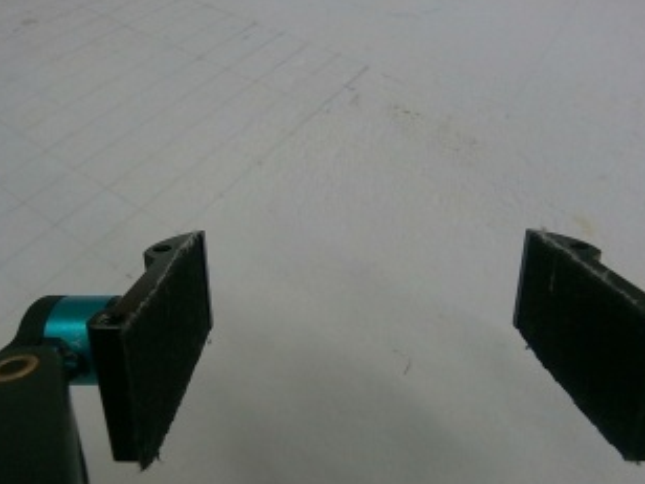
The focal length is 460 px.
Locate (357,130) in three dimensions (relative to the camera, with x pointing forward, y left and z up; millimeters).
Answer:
(210, -16, 51)

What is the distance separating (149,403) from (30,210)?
136 millimetres

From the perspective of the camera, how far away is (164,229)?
0.17 meters

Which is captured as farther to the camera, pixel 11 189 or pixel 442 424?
pixel 11 189

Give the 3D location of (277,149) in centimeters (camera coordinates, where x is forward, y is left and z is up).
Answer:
(20.0, 2.0, 4.1)

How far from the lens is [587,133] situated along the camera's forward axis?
0.22 metres

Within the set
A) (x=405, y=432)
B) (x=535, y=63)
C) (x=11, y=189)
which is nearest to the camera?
(x=405, y=432)

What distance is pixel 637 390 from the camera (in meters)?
0.07

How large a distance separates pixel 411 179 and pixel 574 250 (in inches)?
4.31

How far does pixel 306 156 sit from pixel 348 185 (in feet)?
0.08

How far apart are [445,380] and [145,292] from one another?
0.10 meters

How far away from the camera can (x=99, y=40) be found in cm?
25.1

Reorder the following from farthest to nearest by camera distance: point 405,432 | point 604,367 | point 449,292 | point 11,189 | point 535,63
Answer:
point 535,63, point 11,189, point 449,292, point 405,432, point 604,367

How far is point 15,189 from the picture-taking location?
17.8 centimetres

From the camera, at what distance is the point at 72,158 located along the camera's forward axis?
0.19 meters

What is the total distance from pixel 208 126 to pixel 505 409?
0.16 m

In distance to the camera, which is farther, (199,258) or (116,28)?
(116,28)

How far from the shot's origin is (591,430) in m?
0.13

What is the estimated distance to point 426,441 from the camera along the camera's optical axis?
12.6cm

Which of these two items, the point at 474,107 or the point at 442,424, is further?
the point at 474,107

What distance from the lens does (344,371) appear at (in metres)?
0.14

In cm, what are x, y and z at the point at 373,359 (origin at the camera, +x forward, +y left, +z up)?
(14.1, -1.6, -3.6)

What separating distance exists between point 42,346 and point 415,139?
6.91 inches
